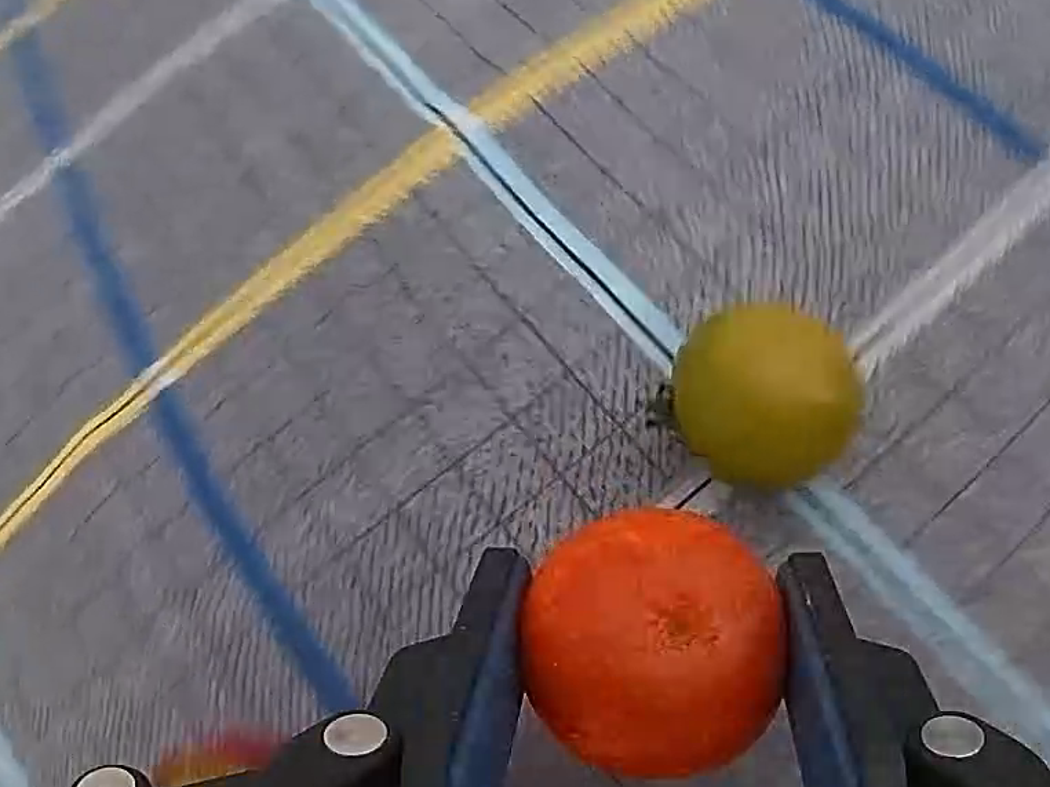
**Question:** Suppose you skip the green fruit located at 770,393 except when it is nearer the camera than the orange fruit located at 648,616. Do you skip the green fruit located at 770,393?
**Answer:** yes

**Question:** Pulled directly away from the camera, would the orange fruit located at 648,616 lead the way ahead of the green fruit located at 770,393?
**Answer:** no

